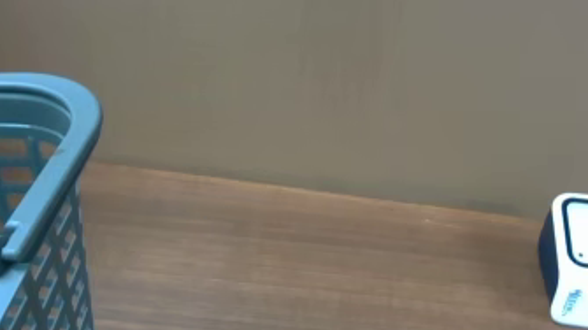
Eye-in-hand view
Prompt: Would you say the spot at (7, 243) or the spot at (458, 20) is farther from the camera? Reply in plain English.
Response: Of the spot at (7, 243) and the spot at (458, 20), the more remote from the camera is the spot at (458, 20).

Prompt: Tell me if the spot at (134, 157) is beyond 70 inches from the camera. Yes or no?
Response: no

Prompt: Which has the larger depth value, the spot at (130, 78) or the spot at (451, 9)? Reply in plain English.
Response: For the spot at (130, 78) versus the spot at (451, 9), the deeper object is the spot at (130, 78).

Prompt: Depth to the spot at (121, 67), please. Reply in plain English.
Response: Relative to the camera, the spot at (121, 67) sits at a depth of 28.1 inches.

